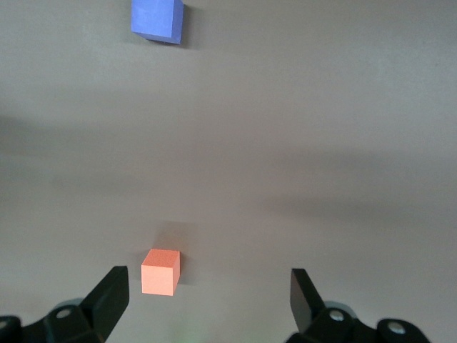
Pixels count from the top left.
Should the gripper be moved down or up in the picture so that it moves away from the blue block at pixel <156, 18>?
down
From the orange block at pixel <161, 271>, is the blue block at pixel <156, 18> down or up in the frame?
up
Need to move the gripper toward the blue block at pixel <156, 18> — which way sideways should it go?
left
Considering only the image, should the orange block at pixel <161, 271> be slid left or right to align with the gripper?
right
